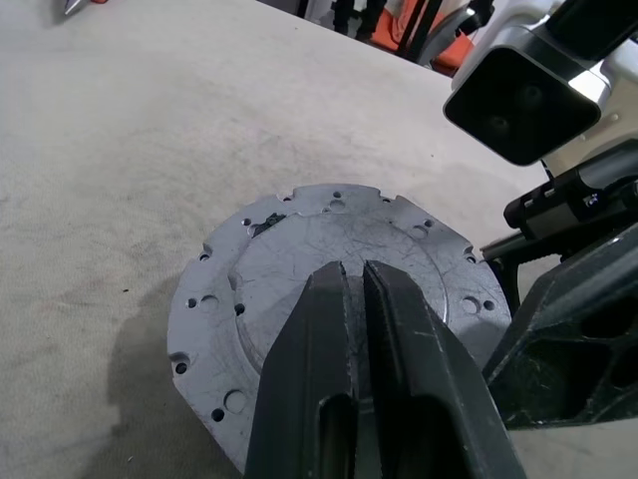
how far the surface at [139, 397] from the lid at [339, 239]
7.6 cm
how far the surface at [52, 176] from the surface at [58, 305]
6.8 cm
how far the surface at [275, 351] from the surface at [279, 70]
31.1 cm
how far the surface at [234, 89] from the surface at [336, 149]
8.7 cm
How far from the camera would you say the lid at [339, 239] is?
12.3 cm
